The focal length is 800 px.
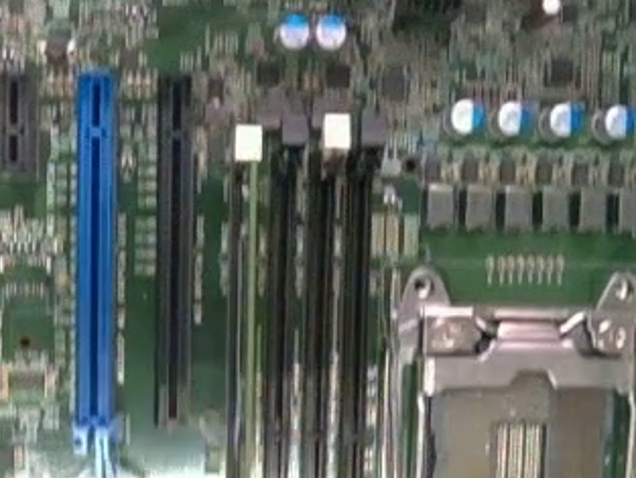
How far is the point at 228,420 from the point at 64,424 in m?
0.045

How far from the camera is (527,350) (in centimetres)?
22.0

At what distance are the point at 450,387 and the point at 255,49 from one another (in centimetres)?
10.5

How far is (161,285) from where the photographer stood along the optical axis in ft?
0.687

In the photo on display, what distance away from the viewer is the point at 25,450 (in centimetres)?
20.9

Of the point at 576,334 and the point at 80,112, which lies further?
the point at 576,334

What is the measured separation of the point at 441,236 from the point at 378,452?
62 mm

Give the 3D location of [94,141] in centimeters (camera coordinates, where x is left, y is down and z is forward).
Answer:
(5.8, -2.5, 20.3)

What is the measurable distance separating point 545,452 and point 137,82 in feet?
0.494

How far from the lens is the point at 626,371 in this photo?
0.223 meters

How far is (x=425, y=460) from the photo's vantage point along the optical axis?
22.1cm

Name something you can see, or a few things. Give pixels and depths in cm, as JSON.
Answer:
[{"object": "CPU socket", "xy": [517, 460], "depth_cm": 22.6}]

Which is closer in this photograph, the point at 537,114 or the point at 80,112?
the point at 80,112

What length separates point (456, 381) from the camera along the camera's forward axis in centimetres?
21.7

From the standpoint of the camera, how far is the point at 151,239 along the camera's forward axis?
0.697ft

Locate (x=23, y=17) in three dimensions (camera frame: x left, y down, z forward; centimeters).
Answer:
(7.7, -5.8, 20.6)

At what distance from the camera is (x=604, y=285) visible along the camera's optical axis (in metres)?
0.230
